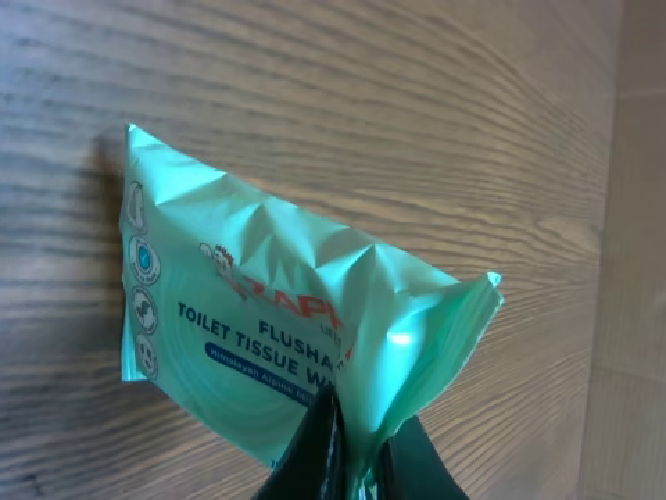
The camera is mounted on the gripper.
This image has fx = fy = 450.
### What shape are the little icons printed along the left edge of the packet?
Round or oval

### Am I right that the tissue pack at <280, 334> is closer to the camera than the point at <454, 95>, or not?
yes

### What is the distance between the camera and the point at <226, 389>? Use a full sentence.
The distance between the lens and the point at <226, 389> is 11 cm.

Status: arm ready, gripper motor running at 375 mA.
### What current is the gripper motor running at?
The gripper motor is running at 375 mA.

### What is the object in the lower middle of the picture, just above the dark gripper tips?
A packet of toilet tissue wipes

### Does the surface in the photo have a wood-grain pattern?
Yes, it has a streaky wood-grain pattern.

